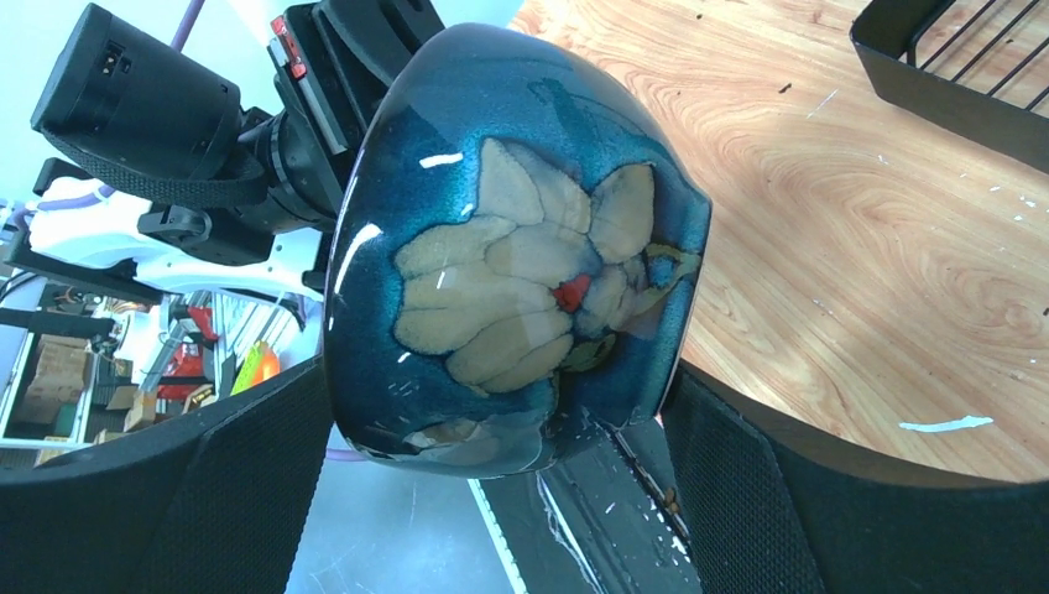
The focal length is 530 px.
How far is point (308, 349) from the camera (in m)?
0.717
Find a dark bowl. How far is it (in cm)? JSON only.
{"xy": [518, 246], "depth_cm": 10.0}
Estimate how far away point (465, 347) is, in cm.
10.1
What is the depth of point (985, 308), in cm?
24.4
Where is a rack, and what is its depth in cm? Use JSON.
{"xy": [951, 52], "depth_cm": 28.3}
